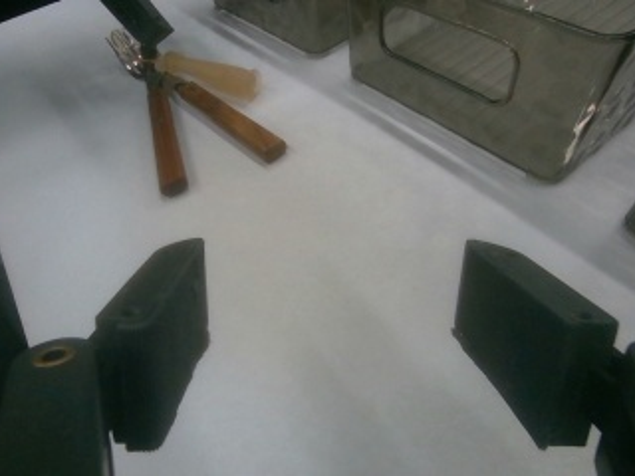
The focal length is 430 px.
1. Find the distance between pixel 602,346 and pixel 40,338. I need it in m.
0.217 metres
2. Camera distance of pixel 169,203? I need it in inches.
9.4 inches
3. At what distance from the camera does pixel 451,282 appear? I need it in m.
0.192 metres
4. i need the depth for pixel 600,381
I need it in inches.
2.7 inches
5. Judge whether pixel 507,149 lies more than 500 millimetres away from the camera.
No
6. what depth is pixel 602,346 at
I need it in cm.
6.9 centimetres
